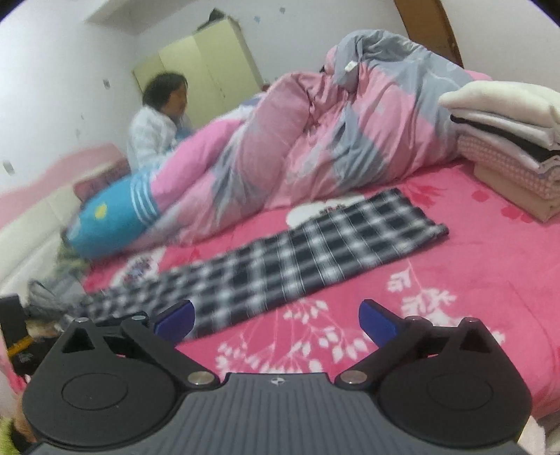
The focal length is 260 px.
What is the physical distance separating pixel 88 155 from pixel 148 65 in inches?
48.02

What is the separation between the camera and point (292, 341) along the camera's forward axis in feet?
1.127

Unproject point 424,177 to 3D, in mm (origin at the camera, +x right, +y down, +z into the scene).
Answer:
(368, -150, 573)

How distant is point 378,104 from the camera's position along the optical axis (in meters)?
0.568

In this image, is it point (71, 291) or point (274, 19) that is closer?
point (71, 291)

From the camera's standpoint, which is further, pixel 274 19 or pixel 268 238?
pixel 274 19

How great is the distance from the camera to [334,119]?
2.205 ft

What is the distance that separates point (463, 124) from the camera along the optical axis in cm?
43.0

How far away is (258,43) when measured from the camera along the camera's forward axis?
2017 mm

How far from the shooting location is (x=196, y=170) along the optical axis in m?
0.762

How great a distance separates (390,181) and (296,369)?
0.509 metres

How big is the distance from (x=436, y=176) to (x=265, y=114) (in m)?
0.482

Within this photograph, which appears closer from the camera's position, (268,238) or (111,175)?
(268,238)

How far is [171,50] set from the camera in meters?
1.765

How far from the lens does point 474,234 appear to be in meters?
0.363

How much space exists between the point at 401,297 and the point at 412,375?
313mm

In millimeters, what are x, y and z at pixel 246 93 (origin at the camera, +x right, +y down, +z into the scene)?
(-280, -1280, 2054)
